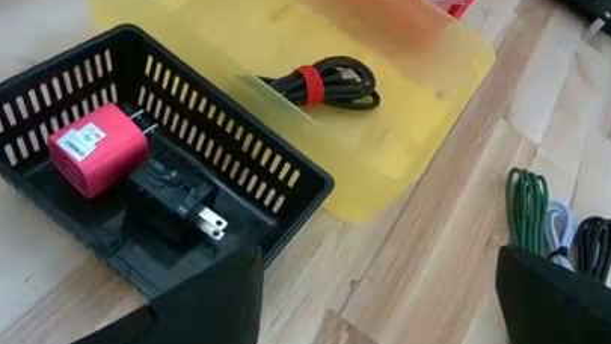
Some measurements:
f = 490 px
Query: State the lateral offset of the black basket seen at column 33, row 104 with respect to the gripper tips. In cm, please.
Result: Approximately 16.9 cm to the left.
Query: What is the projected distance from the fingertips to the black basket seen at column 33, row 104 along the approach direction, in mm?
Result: The black basket seen at column 33, row 104: 153 mm.
